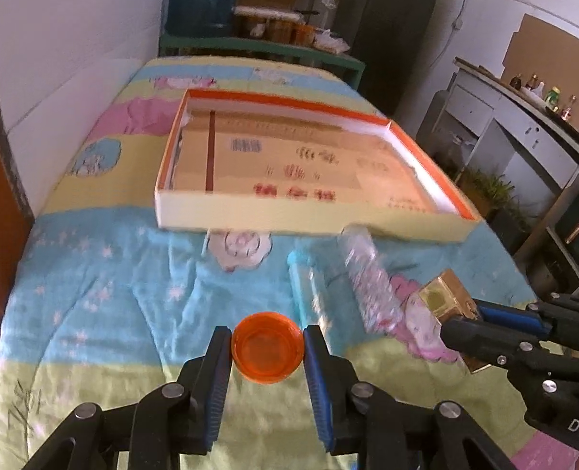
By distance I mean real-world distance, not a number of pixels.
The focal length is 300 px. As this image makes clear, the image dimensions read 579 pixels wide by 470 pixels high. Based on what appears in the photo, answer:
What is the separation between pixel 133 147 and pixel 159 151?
0.029 meters

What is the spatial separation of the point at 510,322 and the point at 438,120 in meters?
1.644

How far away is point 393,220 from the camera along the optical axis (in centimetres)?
23.5

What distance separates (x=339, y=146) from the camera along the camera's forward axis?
0.355 meters

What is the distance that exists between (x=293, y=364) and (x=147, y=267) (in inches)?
4.49

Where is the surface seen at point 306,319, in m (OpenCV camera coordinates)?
(0.010, 0.049, 0.166)

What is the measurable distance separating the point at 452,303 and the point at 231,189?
0.611 ft

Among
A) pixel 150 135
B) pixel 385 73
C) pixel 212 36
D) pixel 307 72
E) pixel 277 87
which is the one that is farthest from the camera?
pixel 385 73

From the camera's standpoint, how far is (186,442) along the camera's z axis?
0.194 ft

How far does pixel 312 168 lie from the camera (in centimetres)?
29.4

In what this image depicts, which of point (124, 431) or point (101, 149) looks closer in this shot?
point (124, 431)

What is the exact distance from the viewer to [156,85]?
0.418 m

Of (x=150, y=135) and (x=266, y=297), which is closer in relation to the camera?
(x=266, y=297)

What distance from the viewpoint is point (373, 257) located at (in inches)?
8.00

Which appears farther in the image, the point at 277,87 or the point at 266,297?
the point at 277,87

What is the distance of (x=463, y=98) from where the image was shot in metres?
1.222

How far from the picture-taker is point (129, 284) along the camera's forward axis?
0.159 m

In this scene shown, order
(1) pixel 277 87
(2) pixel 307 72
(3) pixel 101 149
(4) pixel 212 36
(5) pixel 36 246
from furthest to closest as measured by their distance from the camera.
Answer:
1. (4) pixel 212 36
2. (2) pixel 307 72
3. (1) pixel 277 87
4. (3) pixel 101 149
5. (5) pixel 36 246

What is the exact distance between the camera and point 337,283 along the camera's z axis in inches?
7.91

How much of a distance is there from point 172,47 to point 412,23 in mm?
1841

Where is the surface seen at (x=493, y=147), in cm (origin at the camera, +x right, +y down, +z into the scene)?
(103.5, -46.1, 118.2)

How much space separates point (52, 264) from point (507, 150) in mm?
1759

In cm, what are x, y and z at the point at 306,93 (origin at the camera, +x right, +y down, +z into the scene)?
(3.6, -27.1, 51.8)
